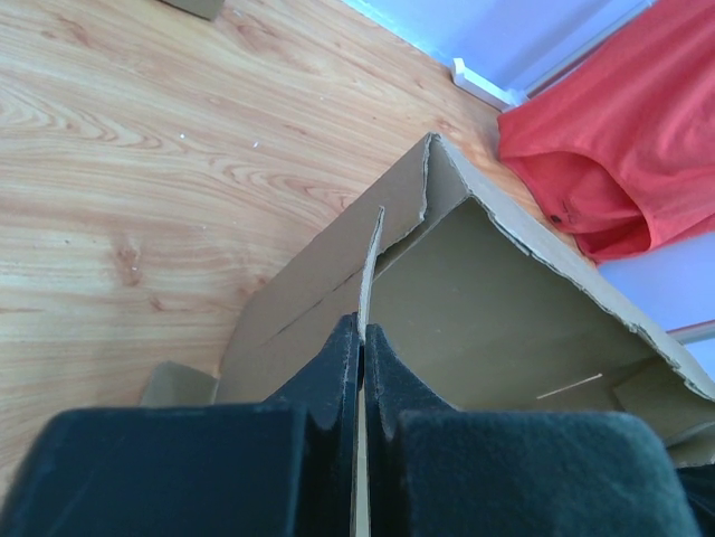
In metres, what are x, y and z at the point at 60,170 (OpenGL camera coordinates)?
(-0.186, 0.062, -0.264)

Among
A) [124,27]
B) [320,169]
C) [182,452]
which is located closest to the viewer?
[182,452]

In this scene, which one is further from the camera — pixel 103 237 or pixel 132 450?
pixel 103 237

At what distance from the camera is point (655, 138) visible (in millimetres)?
587

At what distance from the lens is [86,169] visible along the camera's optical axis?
0.902ft

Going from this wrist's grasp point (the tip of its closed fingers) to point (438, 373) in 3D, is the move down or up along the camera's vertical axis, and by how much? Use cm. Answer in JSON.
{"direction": "down", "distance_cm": 6.0}

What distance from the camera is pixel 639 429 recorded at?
0.033 m

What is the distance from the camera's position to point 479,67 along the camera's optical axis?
0.771 m

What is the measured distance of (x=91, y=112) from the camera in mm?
291

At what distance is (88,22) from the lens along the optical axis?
31.8 centimetres

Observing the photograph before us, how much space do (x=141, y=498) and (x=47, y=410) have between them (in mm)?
239

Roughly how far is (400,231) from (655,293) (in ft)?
2.569

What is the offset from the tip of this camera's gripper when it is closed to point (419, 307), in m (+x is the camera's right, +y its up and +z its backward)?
(0.037, -0.004, -0.140)

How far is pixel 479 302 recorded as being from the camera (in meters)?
0.286

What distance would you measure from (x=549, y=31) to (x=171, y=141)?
0.685m

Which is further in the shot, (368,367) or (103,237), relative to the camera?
(103,237)

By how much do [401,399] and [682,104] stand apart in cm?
66.6

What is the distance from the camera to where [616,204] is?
66.9 centimetres

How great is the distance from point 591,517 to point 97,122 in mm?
348

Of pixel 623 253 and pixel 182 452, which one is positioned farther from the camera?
pixel 623 253

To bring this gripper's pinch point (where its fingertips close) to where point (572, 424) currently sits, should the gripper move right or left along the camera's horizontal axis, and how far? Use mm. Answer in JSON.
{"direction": "right", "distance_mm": 17}

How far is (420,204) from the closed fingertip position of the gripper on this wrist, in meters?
0.059

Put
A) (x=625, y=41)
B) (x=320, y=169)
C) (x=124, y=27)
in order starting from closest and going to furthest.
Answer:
(x=124, y=27) < (x=320, y=169) < (x=625, y=41)

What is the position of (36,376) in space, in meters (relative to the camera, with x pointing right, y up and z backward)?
(-0.165, -0.052, -0.217)

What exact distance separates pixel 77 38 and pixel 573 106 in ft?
1.897

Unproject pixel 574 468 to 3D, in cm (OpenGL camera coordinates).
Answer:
(1.5, -1.4, -3.1)

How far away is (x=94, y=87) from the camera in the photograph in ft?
0.986
